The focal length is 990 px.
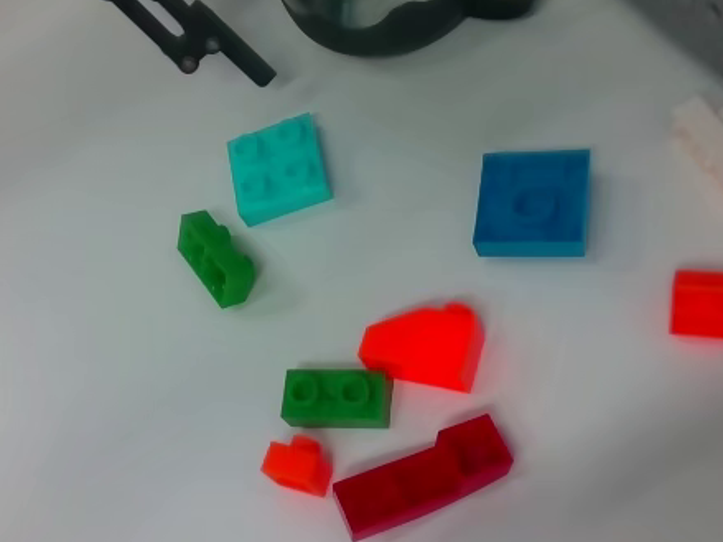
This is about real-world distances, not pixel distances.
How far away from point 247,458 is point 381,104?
0.130 m

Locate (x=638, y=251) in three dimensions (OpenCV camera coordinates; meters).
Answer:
(0.081, -0.006, 0.298)

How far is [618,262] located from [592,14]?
0.092 meters

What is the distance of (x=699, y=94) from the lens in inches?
12.33

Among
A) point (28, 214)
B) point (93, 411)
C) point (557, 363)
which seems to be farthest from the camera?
point (28, 214)

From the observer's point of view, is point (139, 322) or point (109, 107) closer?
point (139, 322)

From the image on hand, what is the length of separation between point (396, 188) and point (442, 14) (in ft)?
0.197

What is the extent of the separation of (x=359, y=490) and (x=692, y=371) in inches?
3.80

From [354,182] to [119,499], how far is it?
130 millimetres

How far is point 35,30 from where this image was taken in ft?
1.372

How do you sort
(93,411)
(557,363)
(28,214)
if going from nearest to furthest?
(557,363), (93,411), (28,214)

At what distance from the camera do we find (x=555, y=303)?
0.980 ft

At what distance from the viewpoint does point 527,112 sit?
12.98 inches

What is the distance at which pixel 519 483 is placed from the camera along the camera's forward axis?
0.915 ft

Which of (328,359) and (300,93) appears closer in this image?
(328,359)

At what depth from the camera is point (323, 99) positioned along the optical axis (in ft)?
1.172

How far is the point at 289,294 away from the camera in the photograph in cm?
32.7

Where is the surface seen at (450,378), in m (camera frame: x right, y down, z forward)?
(0.025, 0.031, 0.286)

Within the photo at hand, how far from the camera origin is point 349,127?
34.9 cm

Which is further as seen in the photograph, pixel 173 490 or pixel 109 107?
pixel 109 107

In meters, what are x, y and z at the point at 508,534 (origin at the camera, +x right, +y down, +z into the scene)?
(0.040, 0.072, 0.274)

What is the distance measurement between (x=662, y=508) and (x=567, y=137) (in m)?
0.119

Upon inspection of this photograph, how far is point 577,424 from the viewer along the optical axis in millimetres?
282
